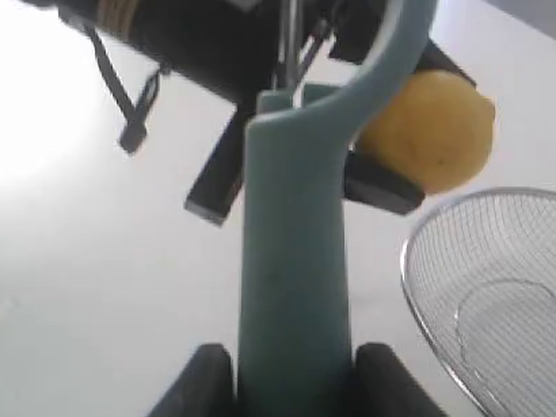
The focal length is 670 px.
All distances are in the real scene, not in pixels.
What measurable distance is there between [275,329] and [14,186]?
0.57 metres

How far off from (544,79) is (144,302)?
52.7cm

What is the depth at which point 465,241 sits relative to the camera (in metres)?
0.53

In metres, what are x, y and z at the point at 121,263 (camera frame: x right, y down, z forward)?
(-0.129, 0.045, 0.554)

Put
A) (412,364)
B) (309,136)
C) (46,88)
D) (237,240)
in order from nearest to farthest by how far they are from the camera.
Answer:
(309,136) < (412,364) < (237,240) < (46,88)

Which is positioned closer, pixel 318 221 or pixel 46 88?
pixel 318 221

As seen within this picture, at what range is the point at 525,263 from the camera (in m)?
0.54

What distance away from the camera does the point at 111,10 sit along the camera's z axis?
0.28 m

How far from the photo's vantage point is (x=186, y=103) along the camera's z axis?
721mm

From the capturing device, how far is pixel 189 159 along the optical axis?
65.4 centimetres

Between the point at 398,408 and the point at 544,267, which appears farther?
the point at 544,267

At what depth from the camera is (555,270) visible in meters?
0.53

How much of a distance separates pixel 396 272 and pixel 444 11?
0.46 metres

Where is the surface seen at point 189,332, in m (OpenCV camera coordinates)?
(-0.067, 0.094, 0.505)

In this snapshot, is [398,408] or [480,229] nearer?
[398,408]

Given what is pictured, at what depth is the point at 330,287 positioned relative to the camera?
10.7cm

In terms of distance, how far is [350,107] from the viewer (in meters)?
0.12

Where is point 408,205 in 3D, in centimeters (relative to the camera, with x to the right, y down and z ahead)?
(5.8, -0.1, 29.6)

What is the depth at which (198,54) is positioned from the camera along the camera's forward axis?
0.28 meters

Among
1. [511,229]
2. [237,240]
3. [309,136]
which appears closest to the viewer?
[309,136]

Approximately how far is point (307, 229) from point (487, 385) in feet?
1.36

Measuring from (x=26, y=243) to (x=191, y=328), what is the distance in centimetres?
17.0

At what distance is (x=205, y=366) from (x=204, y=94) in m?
0.65
